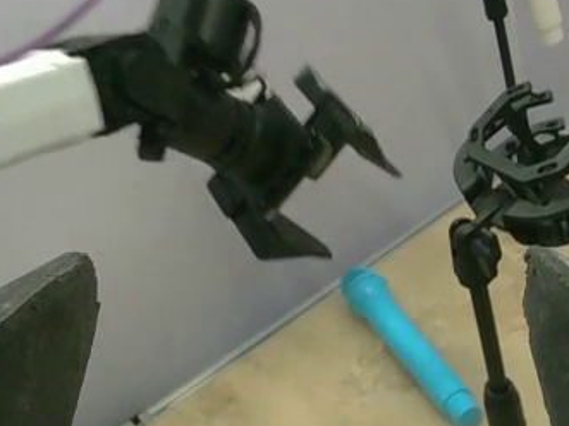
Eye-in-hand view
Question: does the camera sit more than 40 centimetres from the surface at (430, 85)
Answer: yes

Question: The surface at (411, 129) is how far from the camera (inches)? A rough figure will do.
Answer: about 37 inches

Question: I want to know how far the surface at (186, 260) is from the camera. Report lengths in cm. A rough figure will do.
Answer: about 83 centimetres

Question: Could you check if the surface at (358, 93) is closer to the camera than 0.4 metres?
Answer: no

